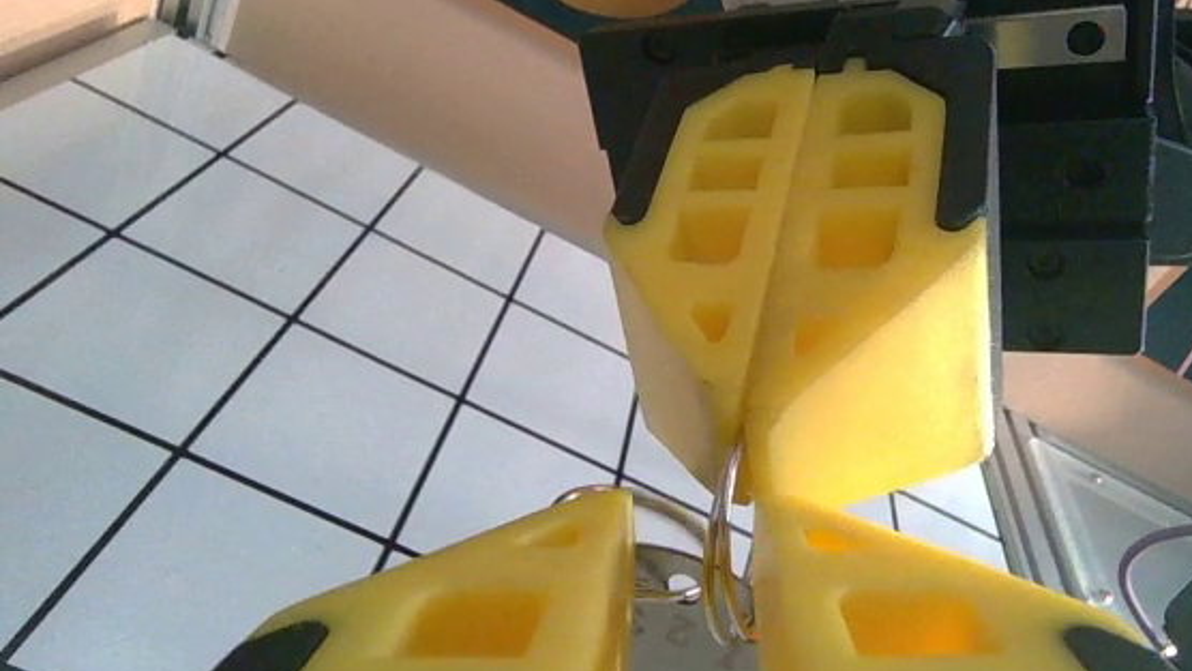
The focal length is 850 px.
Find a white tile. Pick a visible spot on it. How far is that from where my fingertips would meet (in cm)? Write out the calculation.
Where the fingertips would meet: at (694, 534), depth ≈ 9.4 cm
White tile: at (131, 337), depth ≈ 40.0 cm
Ahead = object depth − fingertip depth = 40.0 − 9.4 = 30.6 cm
Right of the fingertips ≈ -26.3 cm
Down from the fingertips ≈ 1.9 cm
Total distance = √(ahead² + right² + down²) = √(30.6² + (-26.3)² + 1.9²) = 40.4 cm
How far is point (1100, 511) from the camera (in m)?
0.73
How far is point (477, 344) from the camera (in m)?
0.51
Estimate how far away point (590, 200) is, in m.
0.72
